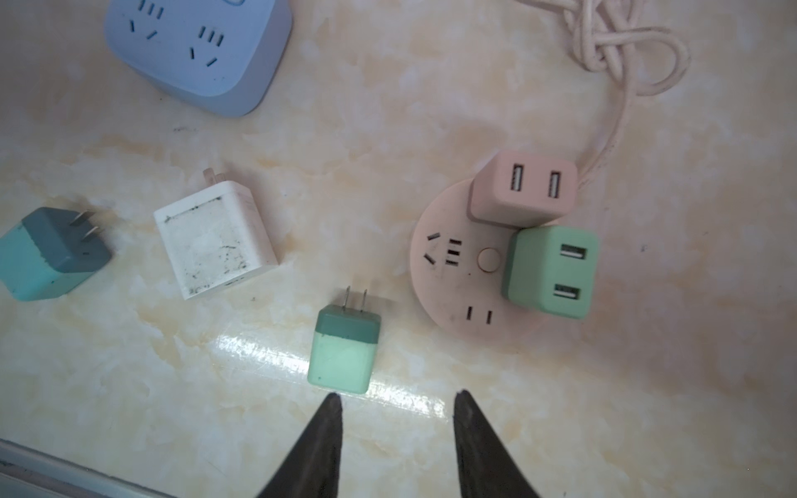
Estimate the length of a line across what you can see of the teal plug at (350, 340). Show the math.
True span: about 4.0 cm
Opposite edges: (314, 333), (376, 345)
Span in the image = sqrt((376 - 314)^2 + (345 - 333)^2) = 63 px
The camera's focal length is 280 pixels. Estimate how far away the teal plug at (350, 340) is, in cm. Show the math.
Depth = focal length * true span / span in the image = 280 * 4.0 / 63 = 17.8 cm
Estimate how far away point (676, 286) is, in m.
0.207
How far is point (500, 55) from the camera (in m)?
0.212
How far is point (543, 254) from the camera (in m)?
0.136
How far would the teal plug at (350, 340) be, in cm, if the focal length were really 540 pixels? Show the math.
Depth = focal length * true span / span in the image = 540 * 4.0 / 63 = 34.3 cm
